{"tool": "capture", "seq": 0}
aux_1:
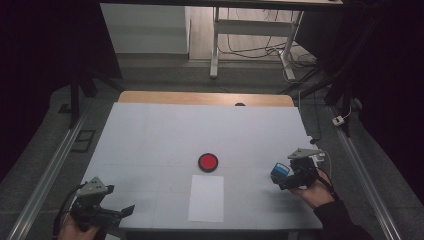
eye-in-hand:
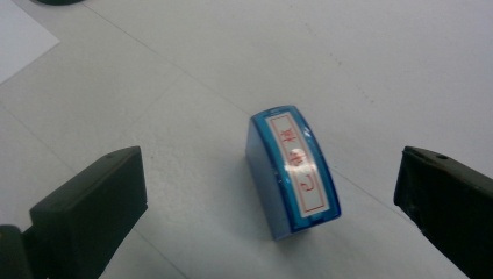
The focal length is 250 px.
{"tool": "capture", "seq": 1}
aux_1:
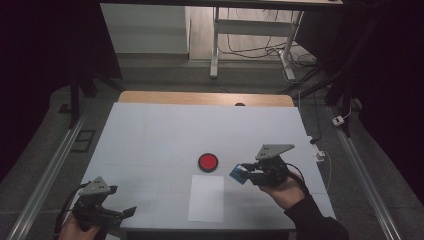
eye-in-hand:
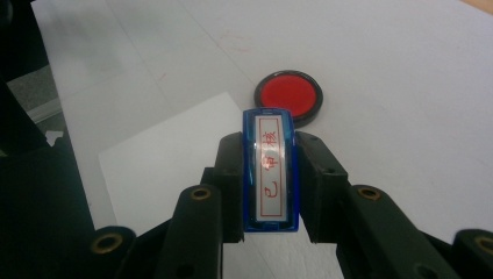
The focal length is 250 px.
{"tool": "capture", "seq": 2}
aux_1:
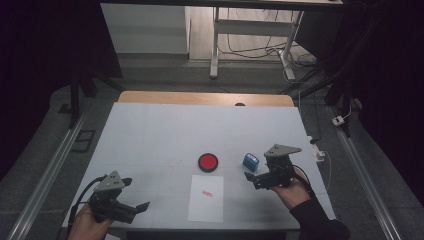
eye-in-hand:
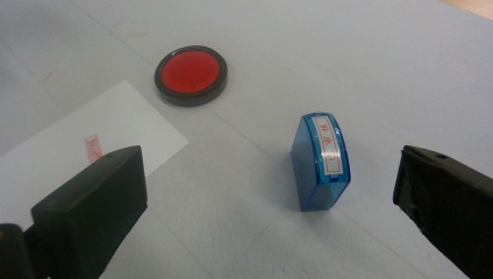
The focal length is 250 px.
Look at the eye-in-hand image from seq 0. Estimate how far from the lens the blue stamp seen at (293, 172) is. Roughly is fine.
87mm or so.
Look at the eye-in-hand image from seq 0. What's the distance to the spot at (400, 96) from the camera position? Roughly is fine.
Roughly 165mm from the viewpoint.
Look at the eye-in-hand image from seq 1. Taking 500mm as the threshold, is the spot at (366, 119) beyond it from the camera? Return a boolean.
false
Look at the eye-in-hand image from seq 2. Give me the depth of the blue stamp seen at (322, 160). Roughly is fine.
Roughly 141mm.
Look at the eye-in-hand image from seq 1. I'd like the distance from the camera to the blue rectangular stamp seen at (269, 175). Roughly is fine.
Approximately 87mm.
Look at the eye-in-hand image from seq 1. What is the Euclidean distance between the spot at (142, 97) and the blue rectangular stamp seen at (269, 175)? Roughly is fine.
Somewhere around 245mm.
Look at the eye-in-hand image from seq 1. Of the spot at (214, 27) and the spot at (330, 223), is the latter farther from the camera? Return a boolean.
false
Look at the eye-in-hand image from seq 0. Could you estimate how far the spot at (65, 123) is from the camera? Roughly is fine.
Looks like 159mm.
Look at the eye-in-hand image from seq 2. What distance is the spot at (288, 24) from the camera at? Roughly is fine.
291mm or so.
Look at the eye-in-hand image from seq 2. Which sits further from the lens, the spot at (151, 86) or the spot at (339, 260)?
That would be the spot at (151, 86).
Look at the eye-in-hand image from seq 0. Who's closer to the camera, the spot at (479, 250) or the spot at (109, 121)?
The spot at (479, 250) is closer to the camera.
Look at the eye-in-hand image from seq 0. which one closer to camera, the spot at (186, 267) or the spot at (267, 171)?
That's the spot at (267, 171).
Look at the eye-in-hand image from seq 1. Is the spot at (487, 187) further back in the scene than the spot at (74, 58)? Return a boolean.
false
